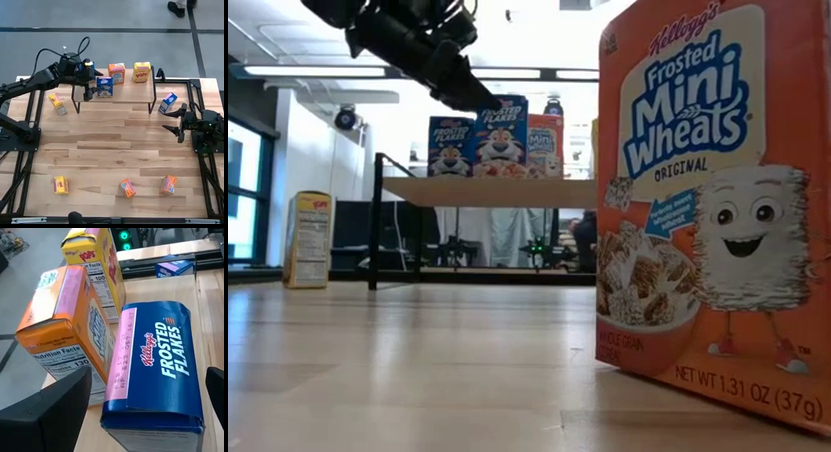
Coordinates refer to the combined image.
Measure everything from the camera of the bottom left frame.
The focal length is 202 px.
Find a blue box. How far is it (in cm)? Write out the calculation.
Pixel: (157, 368)
Endpoints: (109, 376), (197, 376)
Apparent size = 197 - 109 = 88 px
True size ≈ 3.9 cm
Depth = focal length × true size / apparent size = 202 × 3.9 / 88 = 9.0 cm
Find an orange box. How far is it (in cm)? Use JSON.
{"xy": [67, 330], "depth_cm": 12.7}
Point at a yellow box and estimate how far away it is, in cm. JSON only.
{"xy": [91, 259], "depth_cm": 21.3}
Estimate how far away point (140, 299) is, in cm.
31.7
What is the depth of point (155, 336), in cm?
9.7
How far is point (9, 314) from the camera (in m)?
2.196
